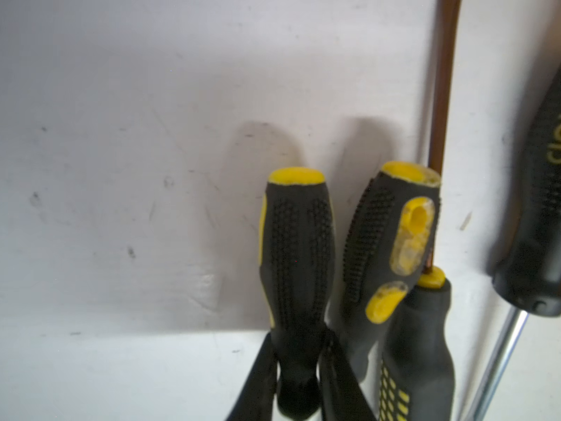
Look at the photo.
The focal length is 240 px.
how far apart point (83, 136) and the screwdriver at pixel (297, 248)
A. 16.1 cm
B. 7.5 cm
B. 7.5 cm
Distance between point (526, 51) and point (363, 40) please
A. 11.9 cm
B. 5.7 cm
C. 2.8 cm
B. 5.7 cm
Estimate the distance between the camera and point (253, 202).
A. 8.7 cm
B. 5.0 cm
A. 8.7 cm
From this vantage point, how far off is the screwdriver at pixel (297, 248)?
A. 6.6 cm
B. 3.4 cm
A. 6.6 cm
I'm wondering how far point (163, 65) is from point (212, 385).
A. 39.0 cm
B. 21.9 cm
C. 12.3 cm
C. 12.3 cm
Point (83, 136) and point (491, 281): which one is nearer to the camera?
A. point (491, 281)
B. point (83, 136)
B. point (83, 136)
